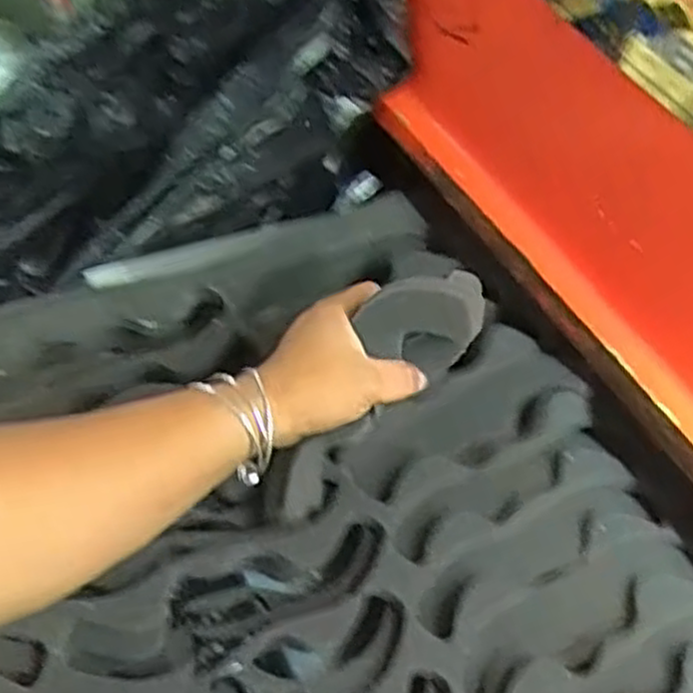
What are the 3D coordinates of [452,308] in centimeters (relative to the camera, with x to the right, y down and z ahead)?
(6.3, -2.1, 47.8)

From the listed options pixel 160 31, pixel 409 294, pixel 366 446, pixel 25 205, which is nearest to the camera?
pixel 409 294

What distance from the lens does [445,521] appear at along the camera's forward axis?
0.521 metres

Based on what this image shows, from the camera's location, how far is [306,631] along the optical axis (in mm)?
468

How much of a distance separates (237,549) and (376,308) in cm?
17.3

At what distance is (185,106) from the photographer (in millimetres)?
761

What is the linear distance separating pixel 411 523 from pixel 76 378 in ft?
0.856

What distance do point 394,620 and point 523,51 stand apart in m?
0.440

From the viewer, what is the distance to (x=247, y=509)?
54.2 cm

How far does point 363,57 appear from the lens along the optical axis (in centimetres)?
68.5

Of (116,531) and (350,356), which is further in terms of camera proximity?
(350,356)

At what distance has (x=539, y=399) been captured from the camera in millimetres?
587

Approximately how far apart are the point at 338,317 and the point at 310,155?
25.1cm

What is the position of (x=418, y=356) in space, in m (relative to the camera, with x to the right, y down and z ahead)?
(0.046, 0.008, 0.506)

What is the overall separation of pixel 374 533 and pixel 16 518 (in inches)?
8.97

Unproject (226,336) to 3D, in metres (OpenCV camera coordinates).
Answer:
(-0.088, -0.005, 0.602)

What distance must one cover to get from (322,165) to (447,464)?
12.27 inches

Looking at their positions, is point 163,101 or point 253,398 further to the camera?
point 163,101

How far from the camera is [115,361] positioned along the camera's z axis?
1.932 ft

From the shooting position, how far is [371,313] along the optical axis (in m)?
0.490

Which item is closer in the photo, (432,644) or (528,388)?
(432,644)

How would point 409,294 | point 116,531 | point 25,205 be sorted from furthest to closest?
point 25,205 → point 409,294 → point 116,531

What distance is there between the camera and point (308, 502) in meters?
0.516
